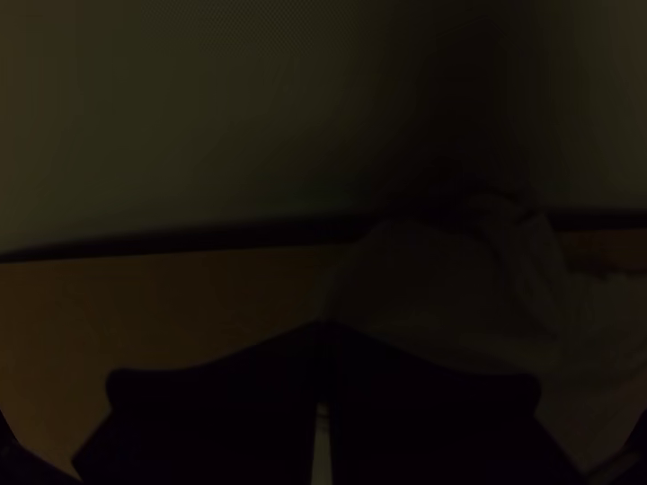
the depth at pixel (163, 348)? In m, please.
0.158m
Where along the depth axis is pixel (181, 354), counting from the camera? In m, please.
0.158m
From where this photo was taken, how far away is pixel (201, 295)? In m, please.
0.176m
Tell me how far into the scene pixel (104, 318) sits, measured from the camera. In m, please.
0.162m
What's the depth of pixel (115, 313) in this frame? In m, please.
0.164m
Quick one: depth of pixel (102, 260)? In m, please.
0.180m
